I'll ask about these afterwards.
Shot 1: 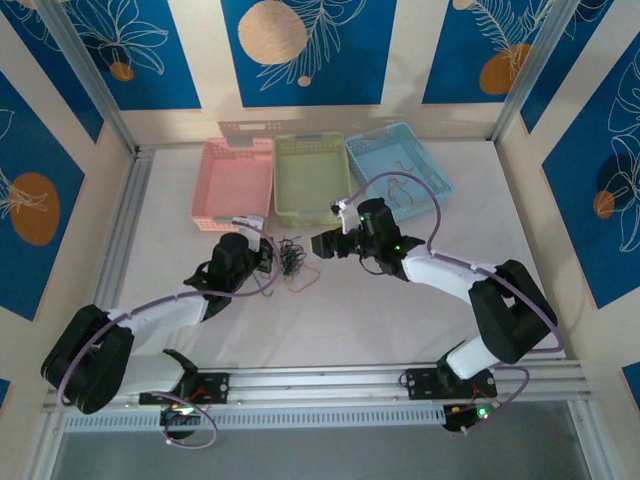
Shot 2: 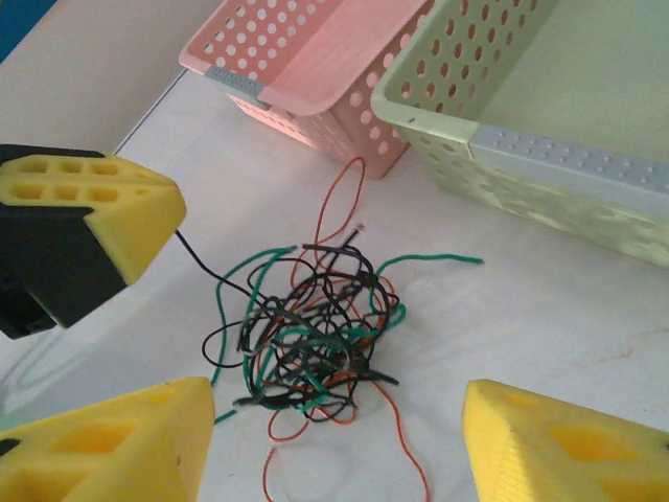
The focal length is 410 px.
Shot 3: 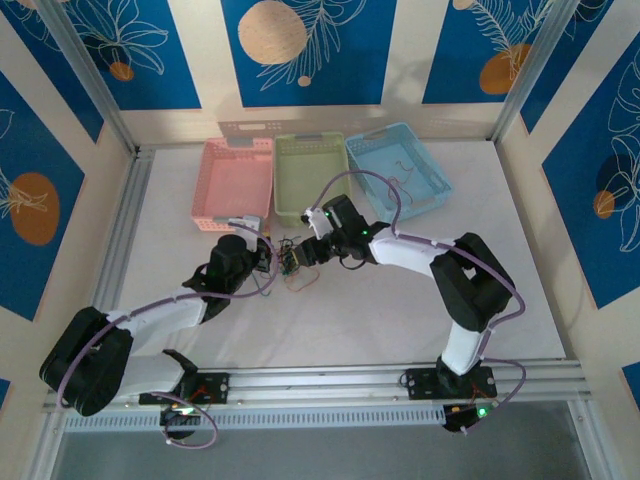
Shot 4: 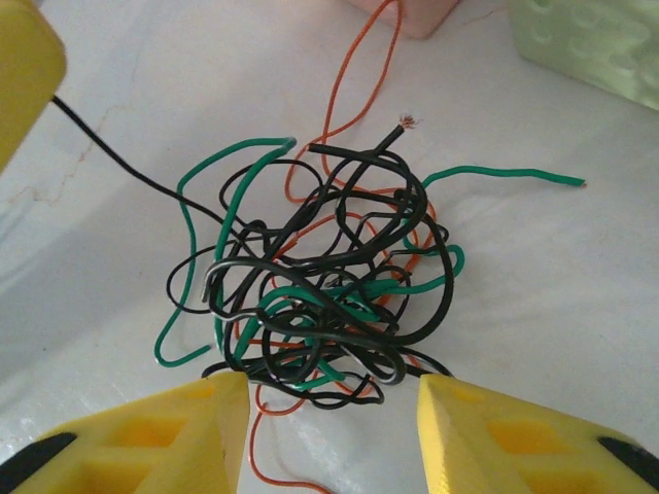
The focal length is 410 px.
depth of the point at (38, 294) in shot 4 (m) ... 0.283
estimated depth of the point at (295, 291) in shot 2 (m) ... 0.273
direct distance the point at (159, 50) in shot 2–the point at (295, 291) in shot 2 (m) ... 0.506
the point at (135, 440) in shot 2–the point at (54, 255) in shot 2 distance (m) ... 0.105
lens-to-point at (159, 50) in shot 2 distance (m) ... 0.593
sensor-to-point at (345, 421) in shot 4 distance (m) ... 0.165
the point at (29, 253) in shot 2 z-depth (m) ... 0.138
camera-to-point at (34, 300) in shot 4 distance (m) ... 0.284
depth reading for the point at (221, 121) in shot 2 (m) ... 0.431
